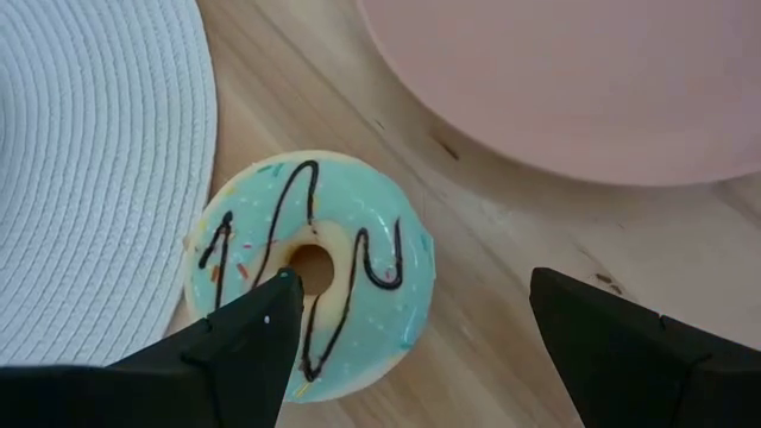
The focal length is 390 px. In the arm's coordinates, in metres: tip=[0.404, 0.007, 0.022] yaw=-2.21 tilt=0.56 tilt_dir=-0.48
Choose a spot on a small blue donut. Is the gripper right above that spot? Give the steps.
Small blue donut: at (310, 197)
Spot straight below the gripper: (418, 282)
Gap right in the image ≈ -0.033 m
Gap up in the image ≈ 0.026 m
Image right, in the arm's axes = (cos(yaw), sin(yaw)) = (cos(-2.21), sin(-2.21)) = (-0.597, -0.803)
Image up, in the arm's axes = (-sin(yaw), cos(yaw)) = (0.803, -0.597)
Move = gap right × image right + gap up × image up = -0.033 × (-0.597, -0.803) + 0.026 × (0.803, -0.597) = (0.041, 0.011) m
Goal = tip + move = (0.404, 0.007) + (0.041, 0.011) = (0.445, 0.018) m
Length of the move = √(0.041² + 0.011²) = 0.042 m
Lined up (within 0.02 m)? 0.042 ≥ 0.02, so no
